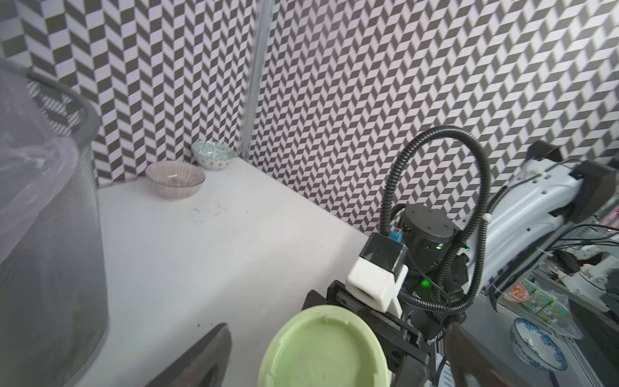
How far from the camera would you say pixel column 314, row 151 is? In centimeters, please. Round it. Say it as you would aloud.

seventy-five centimetres

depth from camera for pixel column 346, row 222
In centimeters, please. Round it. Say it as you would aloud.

eighty centimetres

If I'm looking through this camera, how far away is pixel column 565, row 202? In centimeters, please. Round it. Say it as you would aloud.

twenty-nine centimetres

